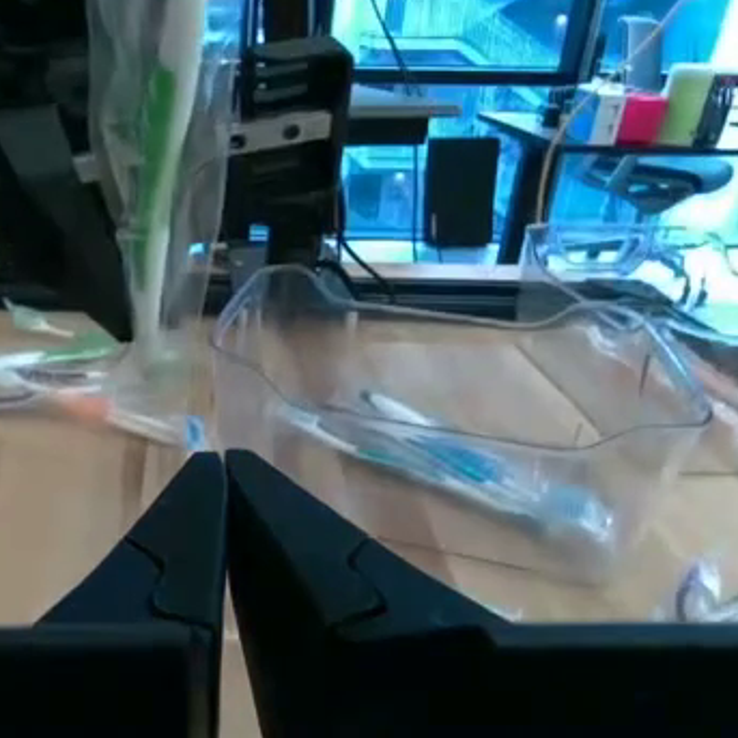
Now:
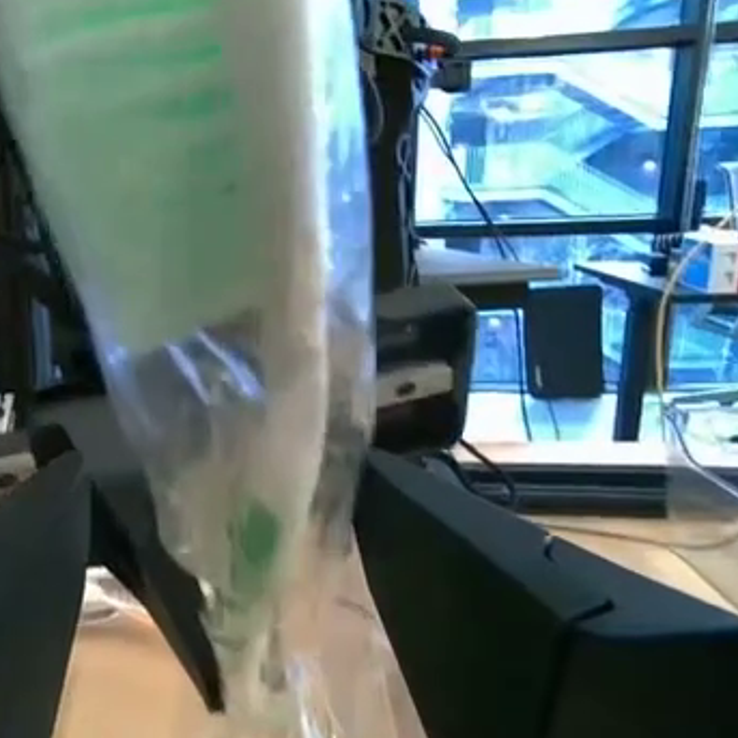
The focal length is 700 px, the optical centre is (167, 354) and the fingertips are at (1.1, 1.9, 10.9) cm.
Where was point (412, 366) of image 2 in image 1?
[297, 112]
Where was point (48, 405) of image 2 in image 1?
out of view
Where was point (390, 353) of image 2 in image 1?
[281, 102]
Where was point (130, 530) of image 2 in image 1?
[55, 216]
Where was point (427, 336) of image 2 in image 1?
[312, 86]
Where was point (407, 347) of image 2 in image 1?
[296, 97]
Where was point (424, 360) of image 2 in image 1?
[309, 108]
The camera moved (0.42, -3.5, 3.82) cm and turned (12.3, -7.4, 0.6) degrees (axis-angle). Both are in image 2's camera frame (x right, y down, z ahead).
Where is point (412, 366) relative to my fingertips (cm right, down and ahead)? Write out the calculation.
In image 1: (297, 112)
Lens distortion: small
Without the rotation = (297, 112) rotated by (-12.3, 7.4, -0.6) degrees = (383, 264)
Shift in y = 264 - 366 = -102 px
Pixels from centre = 264 - 354 = -90 px
Depth = (focal length × move down - pixels from centre × move ahead) / shift = (700 × (-3.5) - (-90) × 3.82) / (-102) = (-2450 - (-343.8)) / (-102) = -2106.2 / (-102) = 20.6 cm
Right of the camera = (x - centre x) × depth / focal length = (412 - 167) × 20.6 / 700 = 7.2 cm
Down from the camera = (y - centre y) × depth / focal length = (366 - 354) × 20.6 / 700 = 0.4 cm
Offset = (right, down, depth) - fingertips = (7.2, 0.4, 20.6) - (1.1, 1.9, 10.9) = (6.1, -1.5, 9.7) cm
Is that point where the fingertips would close? no
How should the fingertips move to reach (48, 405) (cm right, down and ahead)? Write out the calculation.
In image 1: out of view, so can't triangulate
Depth ≈ 19.2 cm
Right of the camera = (x - centre x) × depth / focal length = (48 - 167) × 19.2 / 700 = -3.3 cm
Down from the camera = (y - centre y) × depth / focal length = (405 - 354) × 19.2 / 700 = 1.4 cm
Offset = (right, down, depth) - fingertips = (-3.3, 1.4, 19.2) - (1.1, 1.9, 10.9) = (-4.4, -0.5, 8.3) cm
Is that point where the fingertips would close? no
